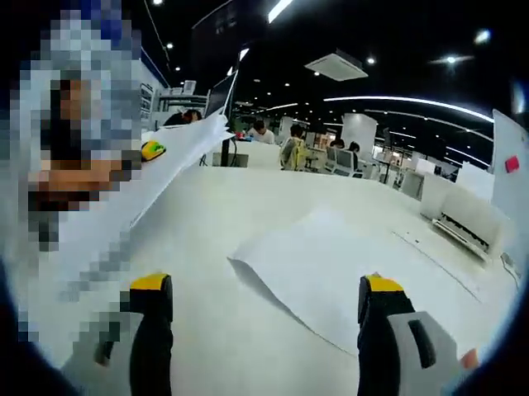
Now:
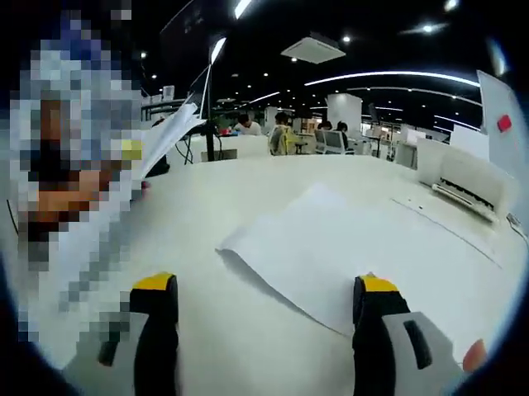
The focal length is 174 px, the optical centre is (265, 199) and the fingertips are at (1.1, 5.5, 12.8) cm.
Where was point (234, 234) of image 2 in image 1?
[245, 245]
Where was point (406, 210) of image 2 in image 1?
[403, 243]
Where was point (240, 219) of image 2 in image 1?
[250, 230]
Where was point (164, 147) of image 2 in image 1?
[193, 155]
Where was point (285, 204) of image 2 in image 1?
[293, 221]
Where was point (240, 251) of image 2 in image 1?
[252, 263]
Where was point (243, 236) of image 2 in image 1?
[253, 248]
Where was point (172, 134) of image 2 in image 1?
[201, 144]
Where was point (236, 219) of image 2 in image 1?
[246, 230]
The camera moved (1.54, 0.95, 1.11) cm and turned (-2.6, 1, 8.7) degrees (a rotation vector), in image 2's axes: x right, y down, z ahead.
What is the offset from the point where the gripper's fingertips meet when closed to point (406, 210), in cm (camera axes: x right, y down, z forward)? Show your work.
Same point in image 1: (403, 243)
Lens distortion: too large to triangulate
Depth ≈ 22.2 cm
Right of the camera ≈ 23.9 cm
Down from the camera ≈ 1.8 cm
Offset = (right, down, depth) - fingertips = (23.9, 1.8, 22.2) - (1.1, 5.5, 12.8) = (22.8, -3.7, 9.4) cm
Between the fingers? no
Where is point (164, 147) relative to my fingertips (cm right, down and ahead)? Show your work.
Same point in image 1: (193, 155)
Lens distortion: too large to triangulate
Depth ≈ 15.2 cm
Right of the camera ≈ -10.4 cm
Down from the camera ≈ -5.5 cm
Offset = (right, down, depth) - fingertips = (-10.4, -5.5, 15.2) - (1.1, 5.5, 12.8) = (-11.5, -11.0, 2.4) cm
Between the fingers? no
